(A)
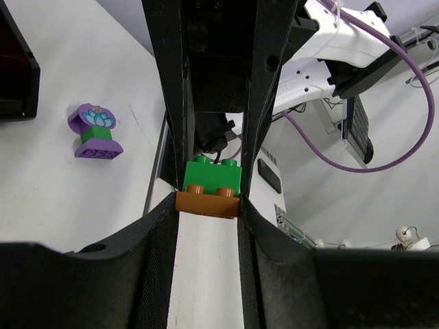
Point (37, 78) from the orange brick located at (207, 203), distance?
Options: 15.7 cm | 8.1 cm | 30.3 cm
30.3 cm
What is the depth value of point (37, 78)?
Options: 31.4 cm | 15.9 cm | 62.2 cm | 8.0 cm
31.4 cm
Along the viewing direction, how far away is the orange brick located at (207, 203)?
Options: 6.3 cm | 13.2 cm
13.2 cm
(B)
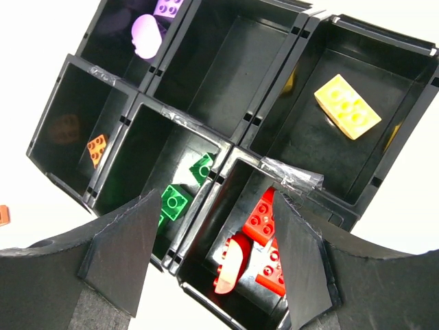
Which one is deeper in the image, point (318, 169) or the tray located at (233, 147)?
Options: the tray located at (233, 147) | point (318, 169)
point (318, 169)
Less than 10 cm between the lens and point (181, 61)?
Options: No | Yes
No
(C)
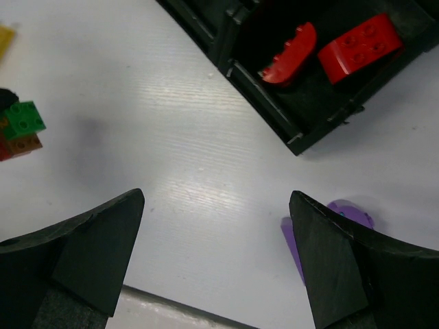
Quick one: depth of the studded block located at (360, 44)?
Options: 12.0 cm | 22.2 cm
22.2 cm
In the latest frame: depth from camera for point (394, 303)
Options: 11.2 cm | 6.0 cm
6.0 cm
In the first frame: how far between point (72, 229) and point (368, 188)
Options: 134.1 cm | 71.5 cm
134.1 cm
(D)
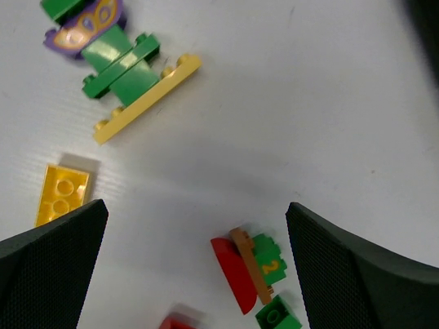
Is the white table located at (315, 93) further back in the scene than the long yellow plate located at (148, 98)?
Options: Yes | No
Yes
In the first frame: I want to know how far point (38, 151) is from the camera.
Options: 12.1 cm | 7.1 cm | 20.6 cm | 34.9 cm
34.9 cm
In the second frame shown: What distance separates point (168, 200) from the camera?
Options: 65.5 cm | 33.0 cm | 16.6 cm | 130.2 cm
33.0 cm
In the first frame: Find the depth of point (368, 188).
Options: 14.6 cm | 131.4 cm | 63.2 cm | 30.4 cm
131.4 cm
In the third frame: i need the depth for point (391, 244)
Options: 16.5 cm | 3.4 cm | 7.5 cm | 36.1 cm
7.5 cm
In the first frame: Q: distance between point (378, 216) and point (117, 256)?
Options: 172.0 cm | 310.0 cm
172.0 cm
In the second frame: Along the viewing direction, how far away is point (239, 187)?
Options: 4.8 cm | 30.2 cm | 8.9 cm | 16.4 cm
30.2 cm
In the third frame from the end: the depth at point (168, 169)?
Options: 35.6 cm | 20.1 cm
35.6 cm
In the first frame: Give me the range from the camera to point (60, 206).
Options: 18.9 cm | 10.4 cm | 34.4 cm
34.4 cm
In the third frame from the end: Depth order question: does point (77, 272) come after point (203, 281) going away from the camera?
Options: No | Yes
No
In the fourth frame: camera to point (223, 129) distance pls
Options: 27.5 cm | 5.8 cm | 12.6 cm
27.5 cm
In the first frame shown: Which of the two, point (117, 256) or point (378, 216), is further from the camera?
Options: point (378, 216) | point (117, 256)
point (378, 216)
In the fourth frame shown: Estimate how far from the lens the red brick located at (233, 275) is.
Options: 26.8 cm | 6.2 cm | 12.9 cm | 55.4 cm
26.8 cm
